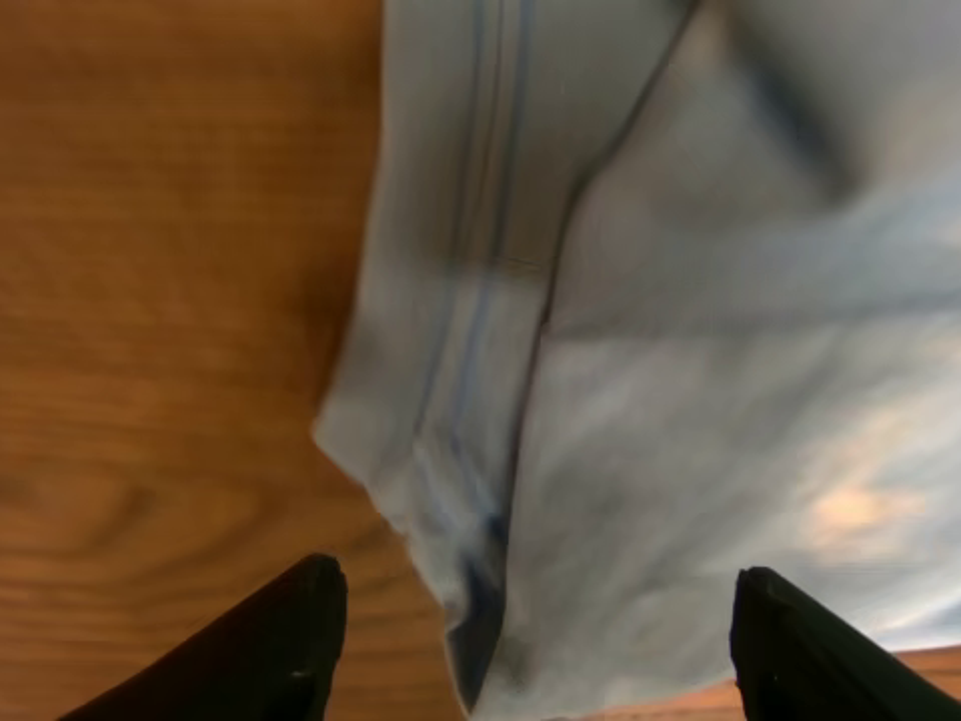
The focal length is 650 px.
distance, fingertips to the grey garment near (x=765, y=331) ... 60mm
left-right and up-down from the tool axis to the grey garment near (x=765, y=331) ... right: 41mm; up: 26mm
